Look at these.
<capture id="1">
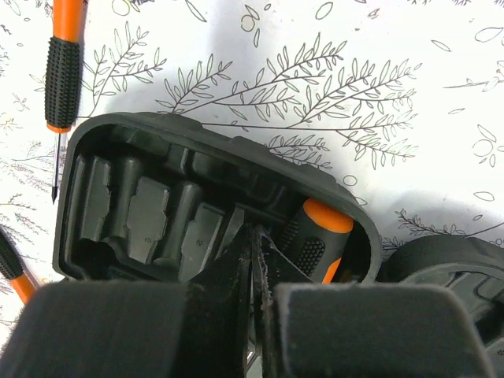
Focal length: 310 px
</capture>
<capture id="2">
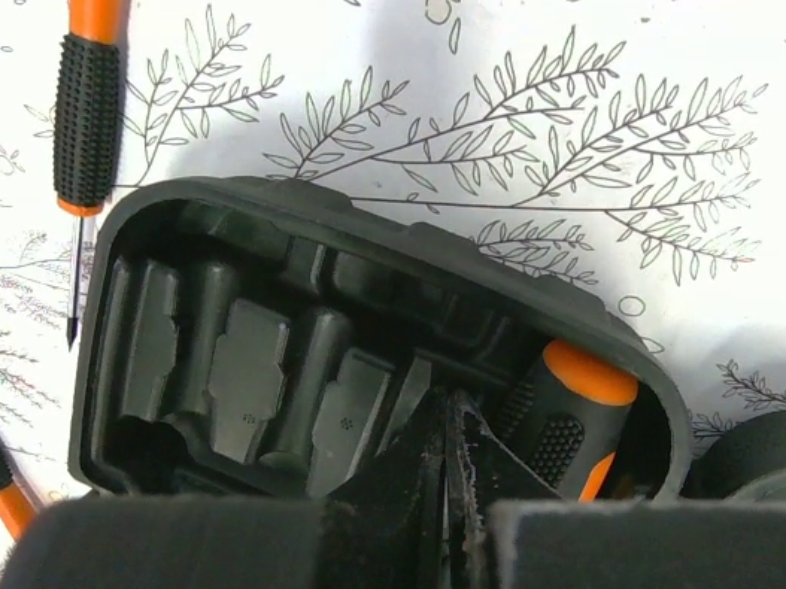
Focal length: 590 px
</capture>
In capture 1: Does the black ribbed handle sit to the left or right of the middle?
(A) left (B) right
(A)
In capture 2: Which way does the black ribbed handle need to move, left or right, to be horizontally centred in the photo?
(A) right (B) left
(A)
